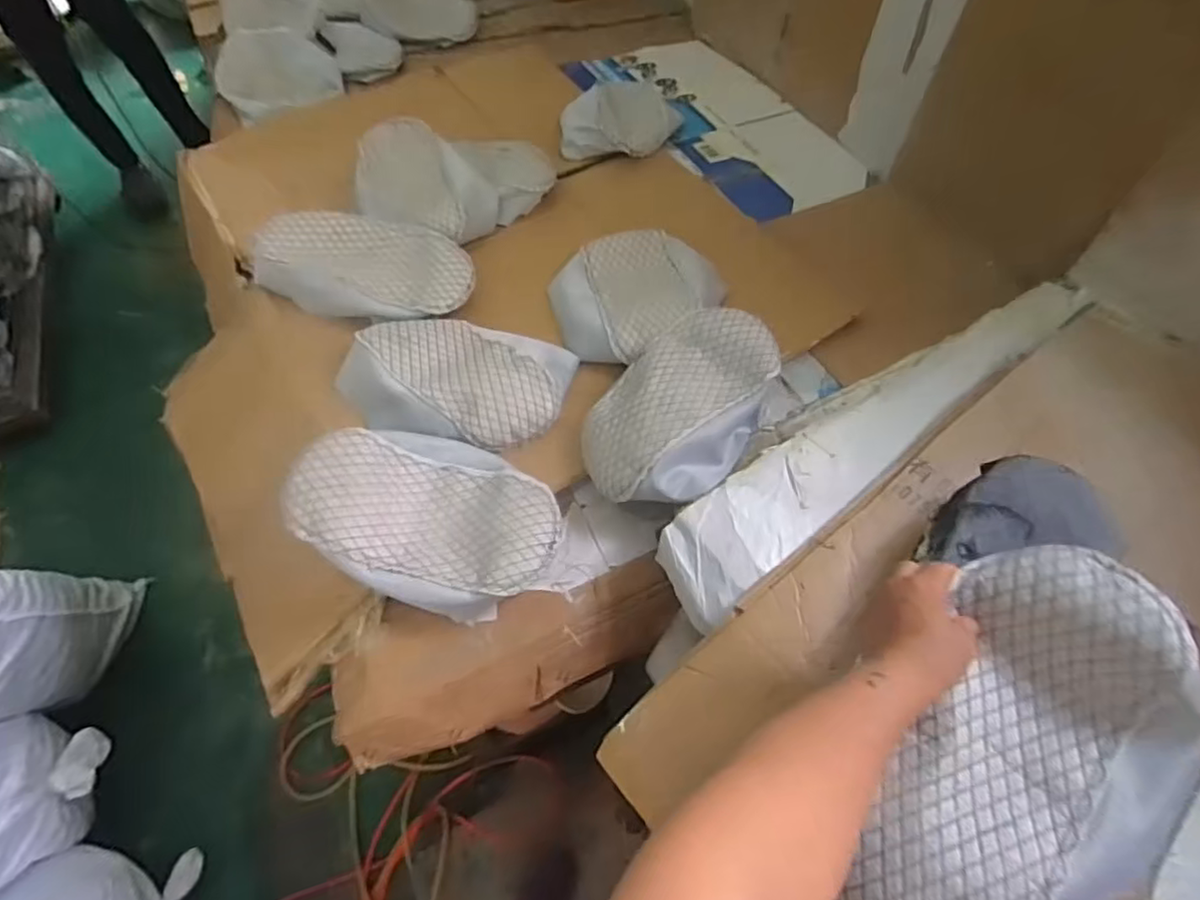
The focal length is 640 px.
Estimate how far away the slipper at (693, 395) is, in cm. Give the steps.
Edges: (762, 320), (607, 499)
Physical size across the line of sight ≈ 30.1 cm
Size in the image = √((762 - 607)² + (499 - 320)²) = 237 px
Depth = focal length × physical size / size in the image = 640 × 30.1 / 237 = 81.3 cm
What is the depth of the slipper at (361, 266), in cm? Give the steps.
Edges: (247, 260), (475, 271)
Physical size across the line of sight ≈ 35.4 cm
Size in the image = √((475 - 247)² + (271 - 260)²) = 228 px
Depth = focal length × physical size / size in the image = 640 × 35.4 / 228 = 99.4 cm
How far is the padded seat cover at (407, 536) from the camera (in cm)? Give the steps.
Edges: (290, 471), (548, 565)
Physical size across the line of sight ≈ 32.9 cm
Size in the image = √((548 - 290)² + (565 - 471)²) = 275 px
Depth = focal length × physical size / size in the image = 640 × 32.9 / 275 = 76.6 cm
